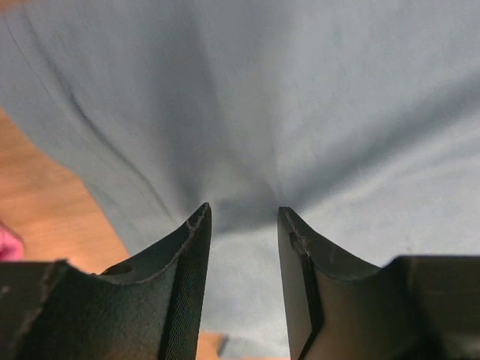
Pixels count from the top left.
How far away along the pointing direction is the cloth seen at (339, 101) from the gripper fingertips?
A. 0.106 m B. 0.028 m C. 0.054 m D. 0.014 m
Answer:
B
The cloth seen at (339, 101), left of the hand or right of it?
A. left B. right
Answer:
B
